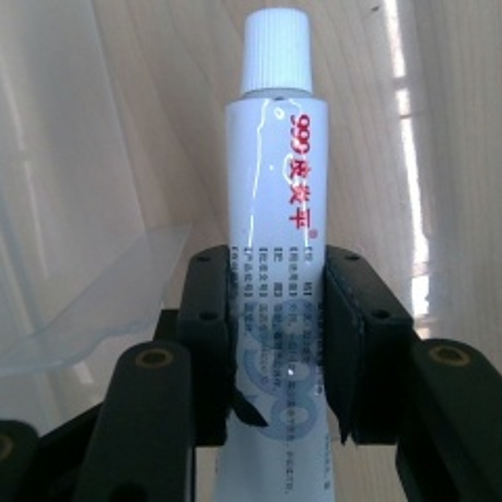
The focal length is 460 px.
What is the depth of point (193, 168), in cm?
15.0
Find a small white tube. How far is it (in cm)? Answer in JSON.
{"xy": [275, 459], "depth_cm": 8.9}
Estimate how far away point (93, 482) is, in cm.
4.7
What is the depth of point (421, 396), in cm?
6.4
